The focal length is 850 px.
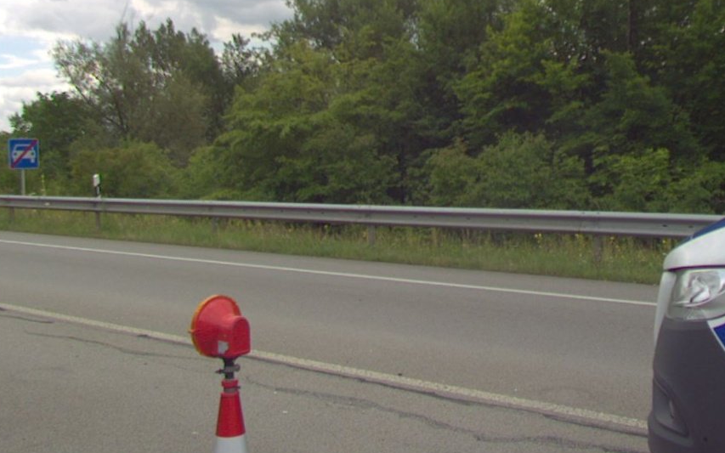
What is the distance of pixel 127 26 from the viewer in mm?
51829

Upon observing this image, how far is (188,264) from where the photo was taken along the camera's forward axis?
13254 millimetres

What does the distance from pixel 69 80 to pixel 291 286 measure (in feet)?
149

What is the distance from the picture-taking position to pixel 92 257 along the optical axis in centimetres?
1471

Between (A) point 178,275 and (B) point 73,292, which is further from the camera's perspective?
(A) point 178,275

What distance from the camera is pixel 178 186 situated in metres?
24.4

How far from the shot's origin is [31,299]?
10018 mm

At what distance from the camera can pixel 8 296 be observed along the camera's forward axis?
10279mm

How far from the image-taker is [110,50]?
50232 millimetres

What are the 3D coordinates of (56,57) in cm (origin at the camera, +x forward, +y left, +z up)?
(5121, 1823, 988)

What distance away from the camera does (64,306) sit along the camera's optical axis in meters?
9.54

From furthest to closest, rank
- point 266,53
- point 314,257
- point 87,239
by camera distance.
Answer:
point 266,53, point 87,239, point 314,257

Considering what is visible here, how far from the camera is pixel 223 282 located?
11069 mm

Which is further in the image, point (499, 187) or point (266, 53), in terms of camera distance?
point (266, 53)

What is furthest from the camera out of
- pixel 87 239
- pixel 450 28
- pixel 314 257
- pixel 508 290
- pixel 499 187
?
pixel 450 28

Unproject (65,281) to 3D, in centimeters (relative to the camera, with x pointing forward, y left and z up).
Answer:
(1145, 387, -69)

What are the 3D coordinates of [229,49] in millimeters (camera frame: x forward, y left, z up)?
(78807, 12308, 15993)

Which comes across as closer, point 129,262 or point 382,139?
point 129,262

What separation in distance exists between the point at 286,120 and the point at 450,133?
4.08 metres

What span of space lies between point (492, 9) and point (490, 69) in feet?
6.73

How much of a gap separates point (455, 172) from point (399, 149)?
4.72m

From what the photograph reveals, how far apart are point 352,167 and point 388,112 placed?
6.61ft

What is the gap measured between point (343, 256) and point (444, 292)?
389 cm
